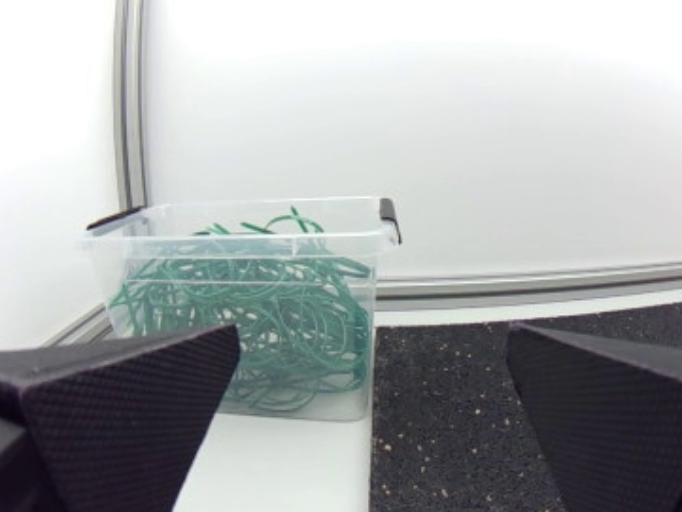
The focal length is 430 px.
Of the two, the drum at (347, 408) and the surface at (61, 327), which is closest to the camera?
This photo doesn't show any drum.

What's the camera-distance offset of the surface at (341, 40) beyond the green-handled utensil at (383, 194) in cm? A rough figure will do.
This image doesn't seem to have a green-handled utensil in it.

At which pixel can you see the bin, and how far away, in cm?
(248, 299), 33cm

